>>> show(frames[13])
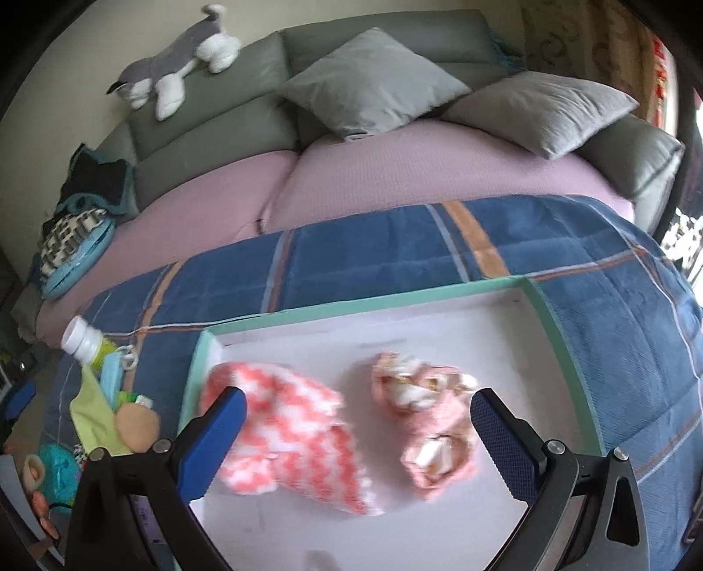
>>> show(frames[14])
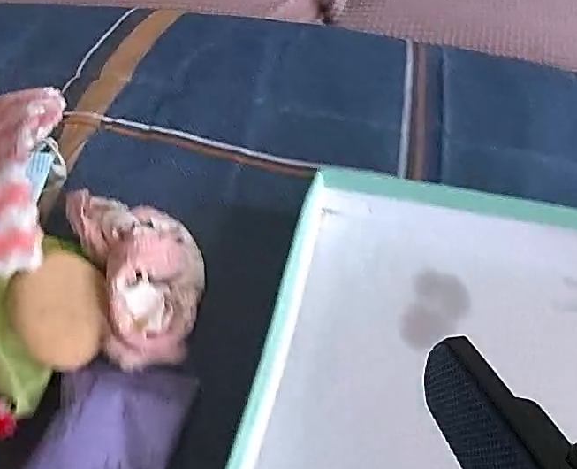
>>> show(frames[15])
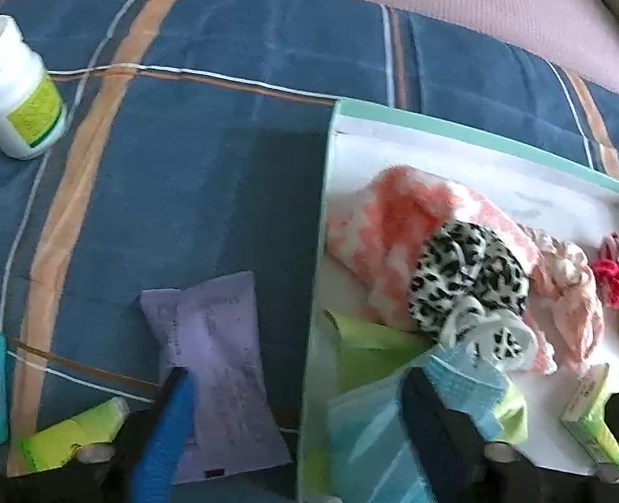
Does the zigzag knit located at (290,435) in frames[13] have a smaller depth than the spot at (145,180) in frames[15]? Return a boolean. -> true
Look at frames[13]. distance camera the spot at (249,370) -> 15.5cm
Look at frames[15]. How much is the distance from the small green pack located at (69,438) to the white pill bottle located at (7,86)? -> 19.9cm
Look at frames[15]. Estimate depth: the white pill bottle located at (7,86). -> 17.1cm
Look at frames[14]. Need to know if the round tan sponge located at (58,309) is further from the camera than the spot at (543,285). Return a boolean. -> false
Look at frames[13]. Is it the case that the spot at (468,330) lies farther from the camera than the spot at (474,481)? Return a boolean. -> true
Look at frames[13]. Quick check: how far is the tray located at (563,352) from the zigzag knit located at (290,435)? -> 18.7cm
